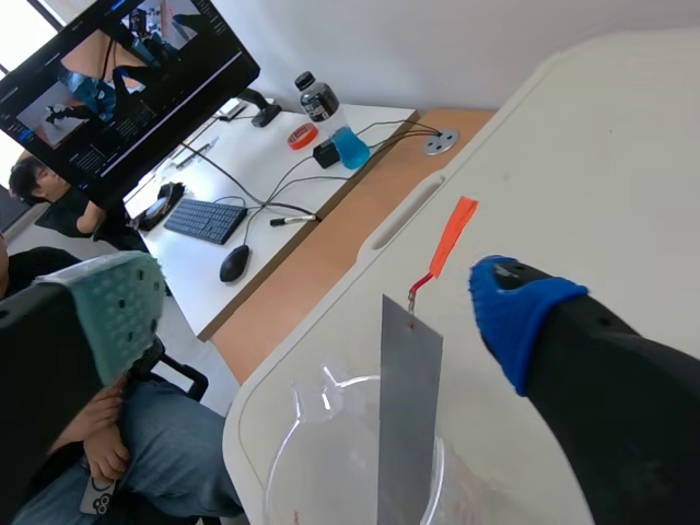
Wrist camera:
true distance the point at (668, 117) to the keyboard located at (205, 220) (centimetres):
108.8
relative depth the point at (181, 69) wrt the point at (291, 486) (centimetres):
92.8
the keyboard located at (205, 220) z distance from camera (centimetres):
118.9
the point at (102, 485) → the point at (375, 196) length (centimetres):
89.6
the point at (291, 486)–the point at (207, 20) distance (centimetres):
124.4
farther from camera (the point at (207, 20) vs the point at (375, 196)):
point at (207, 20)
